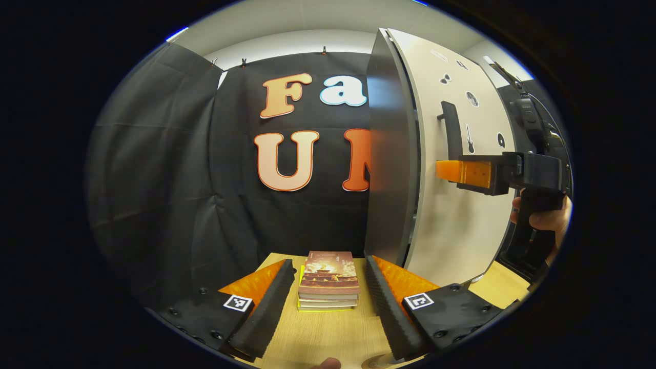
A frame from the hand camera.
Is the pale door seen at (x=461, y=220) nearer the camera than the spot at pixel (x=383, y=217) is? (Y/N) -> Y
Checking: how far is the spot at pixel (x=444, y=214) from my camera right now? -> 274 mm
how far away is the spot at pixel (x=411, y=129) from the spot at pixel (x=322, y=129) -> 572 mm
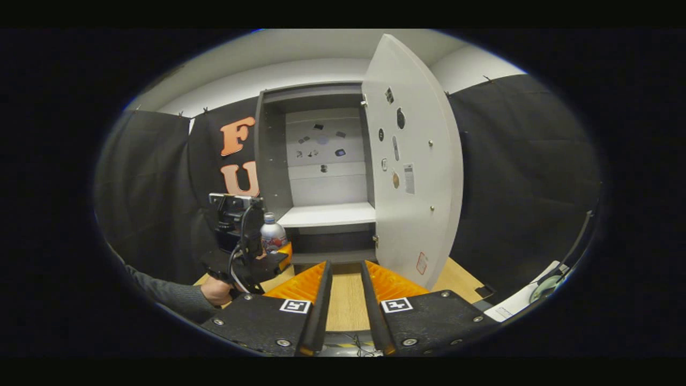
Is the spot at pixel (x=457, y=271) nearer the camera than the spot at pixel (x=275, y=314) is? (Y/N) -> N
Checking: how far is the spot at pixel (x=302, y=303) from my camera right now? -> 70 mm
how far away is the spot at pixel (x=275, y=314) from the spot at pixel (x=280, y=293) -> 32 mm
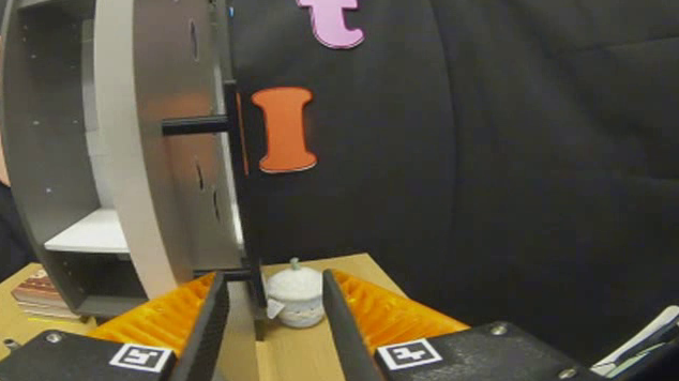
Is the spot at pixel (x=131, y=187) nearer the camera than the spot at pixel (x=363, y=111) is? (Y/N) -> Y
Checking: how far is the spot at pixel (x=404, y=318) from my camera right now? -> 107 mm
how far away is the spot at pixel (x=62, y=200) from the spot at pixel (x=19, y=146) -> 197 mm
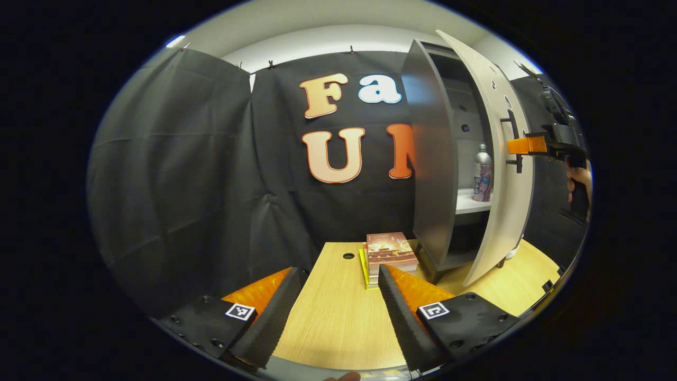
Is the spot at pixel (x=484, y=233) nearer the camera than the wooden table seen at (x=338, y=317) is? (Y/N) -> N
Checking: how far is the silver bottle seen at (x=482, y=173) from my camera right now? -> 410 mm
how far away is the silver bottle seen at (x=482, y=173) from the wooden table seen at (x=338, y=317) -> 699 mm
